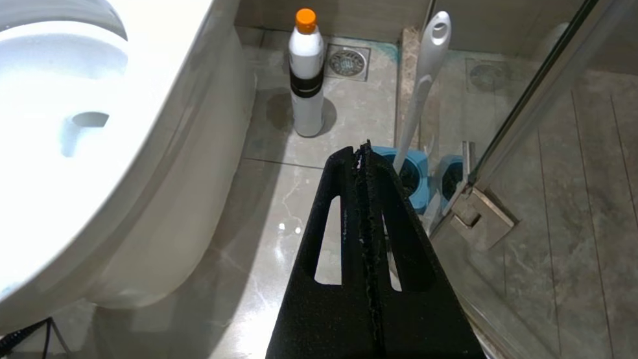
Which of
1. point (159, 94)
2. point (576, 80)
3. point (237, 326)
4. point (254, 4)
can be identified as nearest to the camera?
point (576, 80)

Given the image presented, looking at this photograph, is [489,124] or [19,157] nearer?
[489,124]

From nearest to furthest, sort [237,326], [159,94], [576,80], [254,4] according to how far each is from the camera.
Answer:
[576,80] < [159,94] < [237,326] < [254,4]

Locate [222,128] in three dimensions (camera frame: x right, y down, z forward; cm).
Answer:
(-17.0, -8.9, 72.1)

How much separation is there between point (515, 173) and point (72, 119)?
0.577 metres

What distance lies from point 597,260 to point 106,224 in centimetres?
41.3

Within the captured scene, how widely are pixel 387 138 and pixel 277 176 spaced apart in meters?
0.234

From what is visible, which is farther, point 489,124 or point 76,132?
point 76,132

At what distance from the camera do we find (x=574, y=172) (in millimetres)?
322

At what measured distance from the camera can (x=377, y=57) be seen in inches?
36.52

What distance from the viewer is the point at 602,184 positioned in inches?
12.14

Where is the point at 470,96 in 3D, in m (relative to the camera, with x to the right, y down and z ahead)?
(0.168, -0.094, 0.475)

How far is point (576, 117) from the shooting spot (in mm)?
295

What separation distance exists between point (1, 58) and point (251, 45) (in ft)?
1.614

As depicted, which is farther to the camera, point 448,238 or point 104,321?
point 104,321

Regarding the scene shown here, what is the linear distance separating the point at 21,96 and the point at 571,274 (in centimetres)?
67.4

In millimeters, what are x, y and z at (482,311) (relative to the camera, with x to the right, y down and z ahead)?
(227, 185, 591)

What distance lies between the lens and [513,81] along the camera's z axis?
13.99 inches

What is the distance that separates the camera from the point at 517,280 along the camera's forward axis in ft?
1.524

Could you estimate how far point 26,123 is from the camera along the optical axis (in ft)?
1.806

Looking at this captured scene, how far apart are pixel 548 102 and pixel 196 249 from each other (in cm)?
57.9

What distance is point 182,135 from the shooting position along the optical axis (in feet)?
1.436

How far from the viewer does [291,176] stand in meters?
0.784
